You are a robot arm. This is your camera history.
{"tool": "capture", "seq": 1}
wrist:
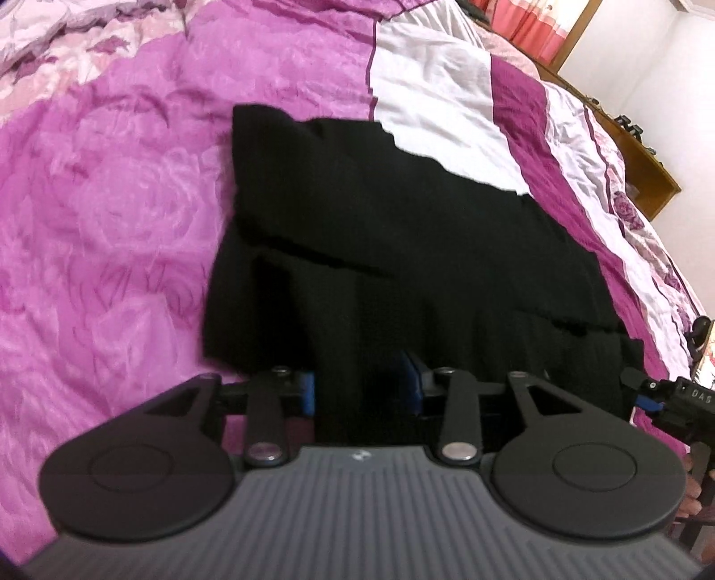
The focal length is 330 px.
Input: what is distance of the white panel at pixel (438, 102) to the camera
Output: 22.8 inches from the camera.
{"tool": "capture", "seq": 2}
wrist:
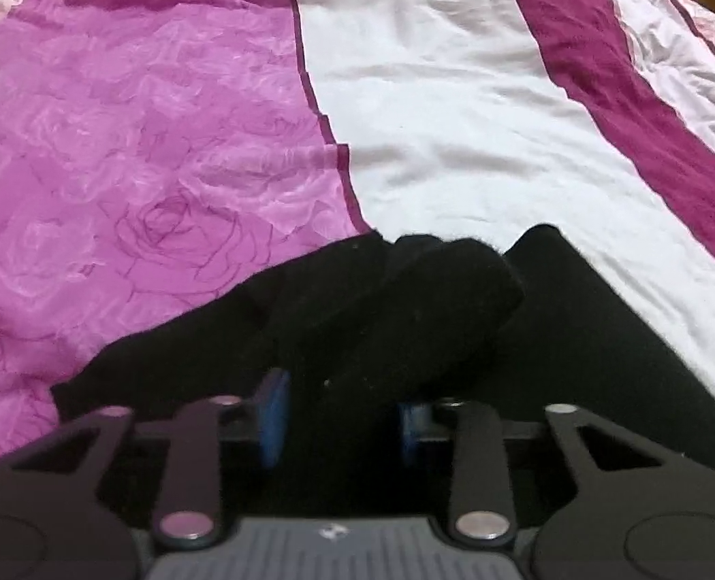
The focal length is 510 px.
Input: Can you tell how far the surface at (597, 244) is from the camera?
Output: Its depth is about 13.0 inches.
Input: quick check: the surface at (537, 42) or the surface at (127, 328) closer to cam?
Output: Pretty sure it's the surface at (127, 328).
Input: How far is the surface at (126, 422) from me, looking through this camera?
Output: I'd say 3.4 inches.
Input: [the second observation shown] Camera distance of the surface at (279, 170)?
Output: Looks like 13.2 inches.
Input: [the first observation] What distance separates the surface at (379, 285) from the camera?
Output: 8.1 inches from the camera.
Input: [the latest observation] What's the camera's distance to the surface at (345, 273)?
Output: It's about 9.2 inches away.
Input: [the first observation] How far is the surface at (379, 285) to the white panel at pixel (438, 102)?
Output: I get 20.8 inches.
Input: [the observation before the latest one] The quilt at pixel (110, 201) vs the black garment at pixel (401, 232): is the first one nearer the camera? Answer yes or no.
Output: Yes
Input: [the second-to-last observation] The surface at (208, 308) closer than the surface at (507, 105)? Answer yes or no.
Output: Yes
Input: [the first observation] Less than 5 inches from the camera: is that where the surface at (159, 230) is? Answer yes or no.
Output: No
